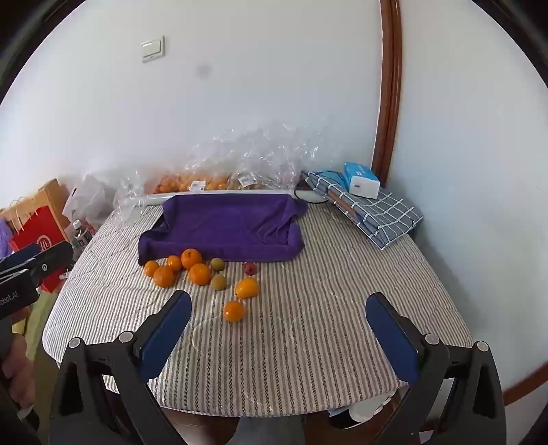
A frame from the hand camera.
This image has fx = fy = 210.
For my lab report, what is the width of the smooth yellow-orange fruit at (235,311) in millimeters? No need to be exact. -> I'd estimate 33 mm.
